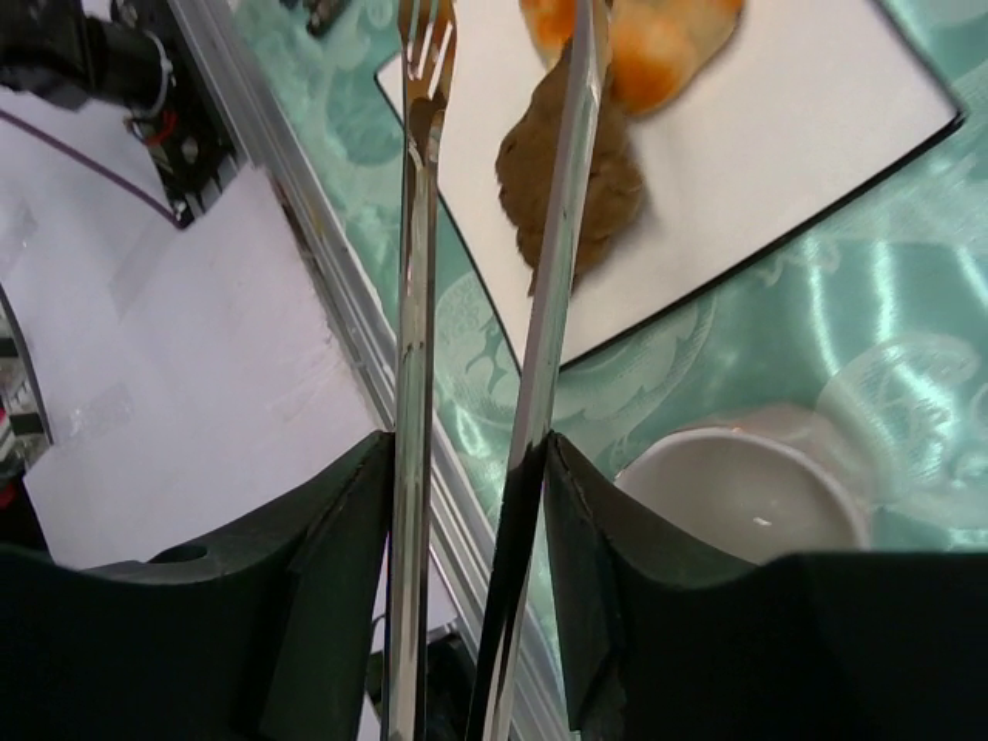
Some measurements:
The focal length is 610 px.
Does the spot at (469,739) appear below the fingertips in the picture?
yes
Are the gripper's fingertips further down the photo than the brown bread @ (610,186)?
yes
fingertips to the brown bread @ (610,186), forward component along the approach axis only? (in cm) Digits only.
15.4
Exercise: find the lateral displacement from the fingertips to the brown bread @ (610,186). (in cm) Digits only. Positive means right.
5.7
